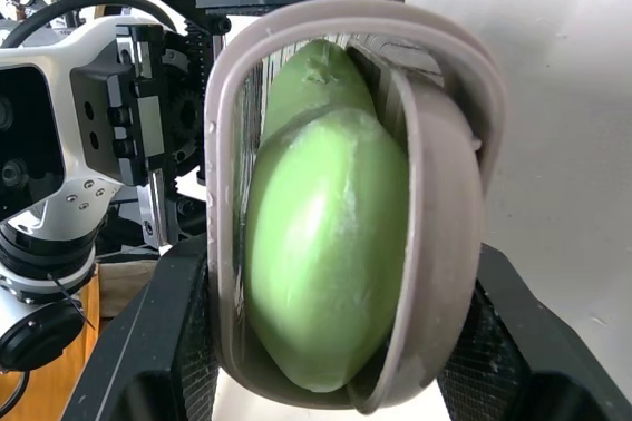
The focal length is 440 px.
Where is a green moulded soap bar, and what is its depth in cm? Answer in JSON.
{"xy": [326, 226], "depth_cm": 5.7}
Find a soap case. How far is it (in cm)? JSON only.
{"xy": [433, 78], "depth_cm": 7.0}
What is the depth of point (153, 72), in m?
0.148
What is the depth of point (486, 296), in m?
0.064
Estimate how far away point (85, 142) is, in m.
0.162
